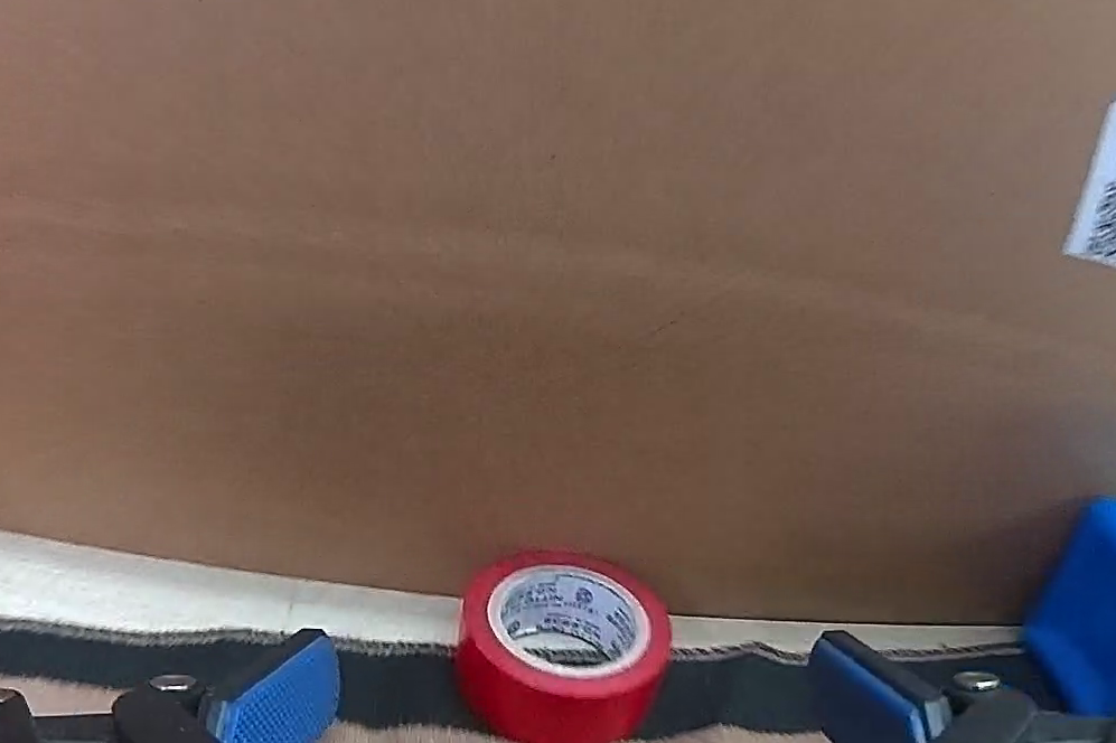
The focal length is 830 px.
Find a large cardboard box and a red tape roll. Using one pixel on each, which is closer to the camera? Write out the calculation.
Large cardboard box: at (381, 131), depth ≈ 13.7 cm
Red tape roll: at (561, 657), depth ≈ 17.6 cm
Depths: 13.7 < 17.6
Answer: large cardboard box
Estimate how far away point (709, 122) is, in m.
0.140
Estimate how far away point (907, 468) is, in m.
0.186
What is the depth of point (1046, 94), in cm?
13.7
